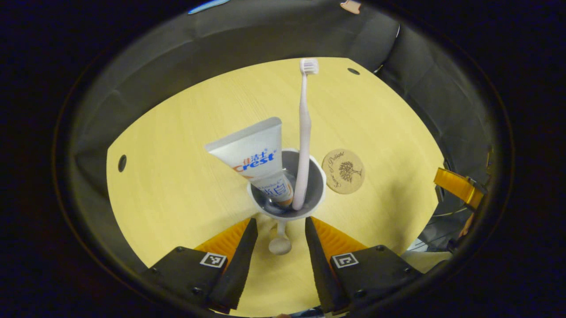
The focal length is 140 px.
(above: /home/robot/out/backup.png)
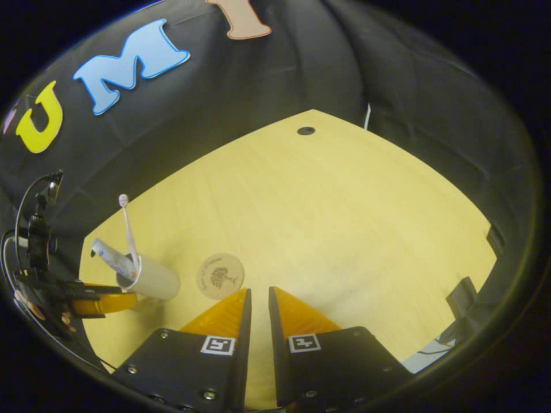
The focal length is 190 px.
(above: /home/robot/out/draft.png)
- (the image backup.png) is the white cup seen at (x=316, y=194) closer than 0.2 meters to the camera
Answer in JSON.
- {"answer": true}
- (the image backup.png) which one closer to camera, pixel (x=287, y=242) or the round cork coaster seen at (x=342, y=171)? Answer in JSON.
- {"answer": "pixel (x=287, y=242)"}
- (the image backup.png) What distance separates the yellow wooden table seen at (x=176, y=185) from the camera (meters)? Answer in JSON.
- {"answer_m": 0.242}
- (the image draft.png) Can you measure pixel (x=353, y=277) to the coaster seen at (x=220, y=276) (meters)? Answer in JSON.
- {"answer_m": 0.215}
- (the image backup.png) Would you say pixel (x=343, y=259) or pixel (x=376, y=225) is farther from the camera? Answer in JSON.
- {"answer": "pixel (x=376, y=225)"}
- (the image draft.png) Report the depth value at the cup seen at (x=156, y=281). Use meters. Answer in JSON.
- {"answer_m": 0.228}
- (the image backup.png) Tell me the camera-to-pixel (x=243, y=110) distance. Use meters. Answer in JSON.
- {"answer_m": 0.318}
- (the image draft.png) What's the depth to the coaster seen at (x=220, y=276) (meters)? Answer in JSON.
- {"answer_m": 0.282}
